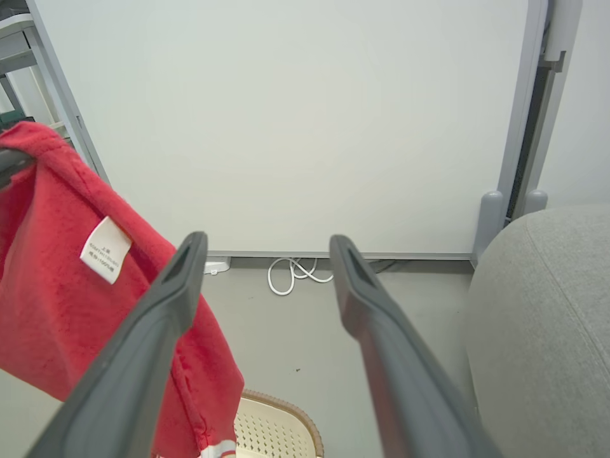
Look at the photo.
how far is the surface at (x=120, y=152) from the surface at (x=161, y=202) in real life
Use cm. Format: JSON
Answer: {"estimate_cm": 16.6}
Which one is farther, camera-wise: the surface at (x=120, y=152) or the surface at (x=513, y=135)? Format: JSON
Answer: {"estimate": "surface at (x=120, y=152)"}
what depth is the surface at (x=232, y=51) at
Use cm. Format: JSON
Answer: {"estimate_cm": 59.9}
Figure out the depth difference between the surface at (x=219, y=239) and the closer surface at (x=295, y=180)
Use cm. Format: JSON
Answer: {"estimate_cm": 13.6}
